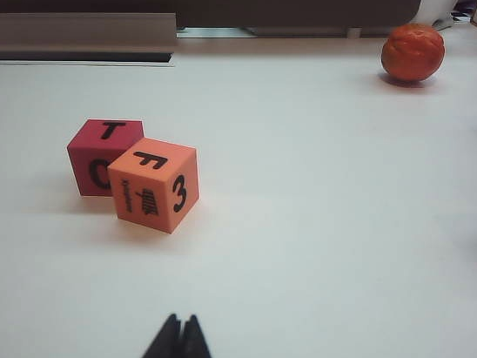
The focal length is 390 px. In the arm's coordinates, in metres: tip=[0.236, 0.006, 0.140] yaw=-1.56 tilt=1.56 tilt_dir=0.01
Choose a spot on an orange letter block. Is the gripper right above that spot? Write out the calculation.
Orange letter block: at (154, 185)
Going straight down, the gripper lands: below the image
Gap right in the image ≈ -0.044 m
Gap up in the image ≈ 0.179 m
Image right, in the arm's axes = (cos(yaw), sin(yaw)) = (cos(-1.56), sin(-1.56)) = (0.011, -1.000)
Image up, in the arm's axes = (-sin(yaw), cos(yaw)) = (1.000, 0.011)
Move = gap right × image right + gap up × image up = -0.044 × (0.011, -1.000) + 0.179 × (1.000, 0.011) = (0.179, 0.046) m
Target = tip + move = (0.236, 0.006) + (0.179, 0.046) = (0.415, 0.052) m
Distance to move = √(0.179² + 0.046²) = 0.185 m
Lined up (within 0.02 m)? 0.185 ≥ 0.02, so no
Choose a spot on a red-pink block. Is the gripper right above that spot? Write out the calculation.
Red-pink block: at (98, 154)
Going straight down, the gripper lands: below the image
Gap right in the image ≈ -0.097 m
Gap up in the image ≈ 0.224 m
Image right, in the arm's axes = (cos(yaw), sin(yaw)) = (cos(-1.56), sin(-1.56)) = (0.011, -1.000)
Image up, in the arm's axes = (-sin(yaw), cos(yaw)) = (1.000, 0.011)
Move = gap right × image right + gap up × image up = -0.097 × (0.011, -1.000) + 0.224 × (1.000, 0.011) = (0.223, 0.099) m
Target = tip + move = (0.236, 0.006) + (0.223, 0.099) = (0.459, 0.105) m
Distance to move = √(0.223² + 0.099²) = 0.244 m
Lined up (within 0.02 m)? 0.244 ≥ 0.02, so no
